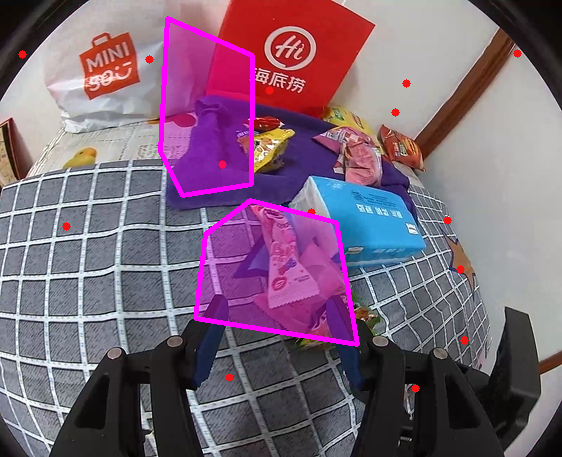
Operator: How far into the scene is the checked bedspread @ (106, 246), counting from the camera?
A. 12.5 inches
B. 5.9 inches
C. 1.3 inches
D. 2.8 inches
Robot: B. 5.9 inches
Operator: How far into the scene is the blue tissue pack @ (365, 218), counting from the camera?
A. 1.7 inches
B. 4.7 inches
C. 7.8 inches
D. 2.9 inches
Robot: C. 7.8 inches
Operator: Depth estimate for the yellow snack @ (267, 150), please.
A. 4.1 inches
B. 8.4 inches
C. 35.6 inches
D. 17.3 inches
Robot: B. 8.4 inches
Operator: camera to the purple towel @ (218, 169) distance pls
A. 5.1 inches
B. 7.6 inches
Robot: B. 7.6 inches
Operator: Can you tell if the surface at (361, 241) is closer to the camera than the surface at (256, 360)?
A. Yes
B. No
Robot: B. No
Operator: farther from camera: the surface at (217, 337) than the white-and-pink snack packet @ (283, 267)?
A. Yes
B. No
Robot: B. No
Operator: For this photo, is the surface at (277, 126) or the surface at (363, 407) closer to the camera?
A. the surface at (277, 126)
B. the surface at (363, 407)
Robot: B. the surface at (363, 407)
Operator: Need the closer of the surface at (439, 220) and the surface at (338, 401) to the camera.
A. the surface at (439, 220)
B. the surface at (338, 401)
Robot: B. the surface at (338, 401)
